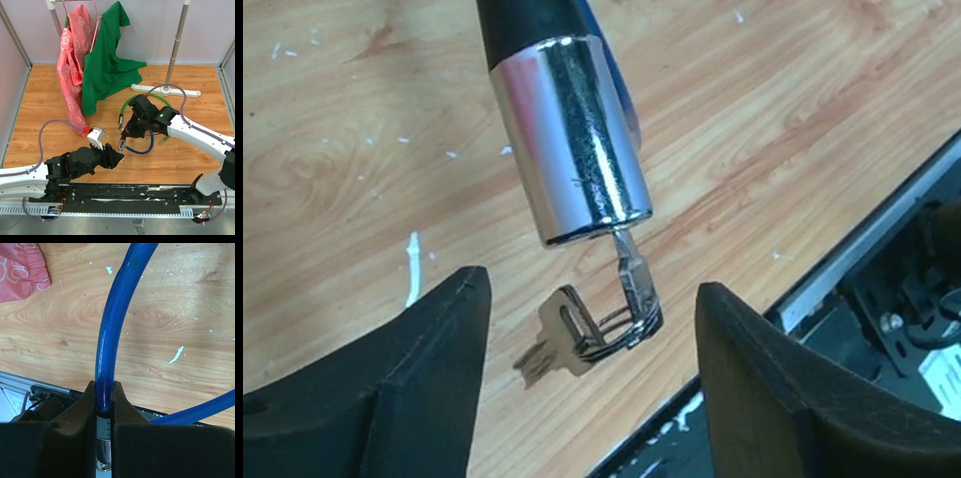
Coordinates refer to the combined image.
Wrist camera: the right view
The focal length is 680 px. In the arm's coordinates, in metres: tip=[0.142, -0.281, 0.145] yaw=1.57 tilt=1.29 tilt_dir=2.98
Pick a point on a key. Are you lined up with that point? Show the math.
Key: pixel (637, 277)
Going straight down, the gripper lands at: (592, 293)
Gap right in the picture ≈ 0.000 m
Gap up in the picture ≈ 0.000 m
Picture right, in the arm's axes = (cos(yaw), sin(yaw)) = (cos(1.57), sin(1.57)) = (0.001, 1.000)
Picture up, in the arm's axes = (-sin(yaw), cos(yaw)) = (-1.000, 0.001)
Move = gap right · picture right + gap up · picture up = 0.000 · (0.001, 1.000) + 0.000 · (-1.000, 0.001) = (0.000, 0.000) m
New position = tip + move = (0.142, -0.281) + (0.000, 0.000) = (0.142, -0.281) m
Length of the move = √(0.000² + 0.000²) = 0.000 m
Lined up (within 0.02 m)? 0.000 < 0.02, so yes
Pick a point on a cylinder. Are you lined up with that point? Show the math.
Cylinder: pixel (570, 141)
Going straight down, the gripper lands at: (592, 293)
Gap right in the picture ≈ -0.020 m
Gap up in the picture ≈ 0.021 m
Picture right, in the arm's axes = (cos(yaw), sin(yaw)) = (cos(1.57), sin(1.57)) = (0.001, 1.000)
Picture up, in the arm's axes = (-sin(yaw), cos(yaw)) = (-1.000, 0.001)
Move = gap right · picture right + gap up · picture up = -0.020 · (0.001, 1.000) + 0.021 · (-1.000, 0.001) = (-0.021, -0.020) m
New position = tip + move = (0.142, -0.281) + (-0.021, -0.020) = (0.121, -0.301) m
Length of the move = √((-0.021)² + (-0.020)²) = 0.029 m
Lined up (within 0.02 m)? 0.029 ≥ 0.02, so no
